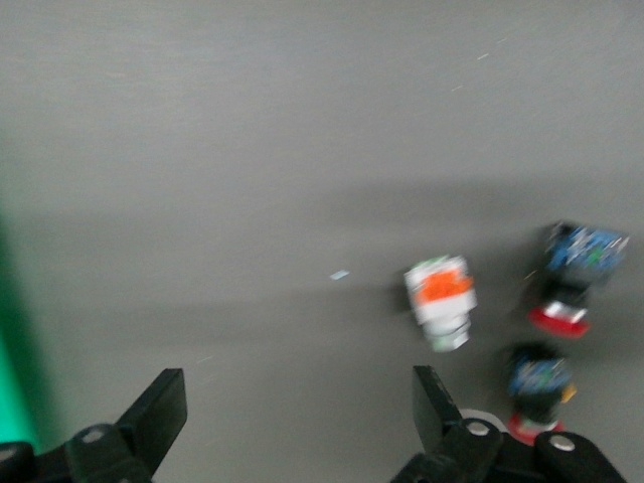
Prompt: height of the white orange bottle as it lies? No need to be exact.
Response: 1 in

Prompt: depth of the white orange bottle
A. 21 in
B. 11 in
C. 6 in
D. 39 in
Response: B. 11 in

